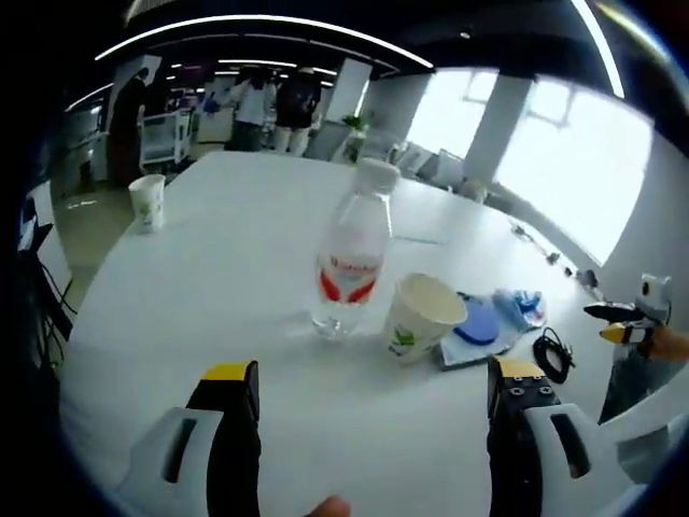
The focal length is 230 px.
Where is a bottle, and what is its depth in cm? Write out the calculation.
Position in the image: (350, 257)
Edge pixels: (324, 238), (382, 260)
Apparent span = sqrt((382 - 324)^2 + (260 - 238)^2) = 62 px
Actual span: about 4.7 cm
Distance = focal length * actual span / apparent span = 230 * 4.7 / 62 = 17.4 cm
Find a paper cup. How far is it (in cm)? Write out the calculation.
Position in the image: (417, 296)
Edge pixels: (384, 344), (447, 286)
Apparent span = sqrt((447 - 384)^2 + (344 - 286)^2) = 86 px
Actual span: about 8.8 cm
Distance = focal length * actual span / apparent span = 230 * 8.8 / 86 = 23.5 cm
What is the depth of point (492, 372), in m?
0.090
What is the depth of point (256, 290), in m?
0.250
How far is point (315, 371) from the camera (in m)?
0.196
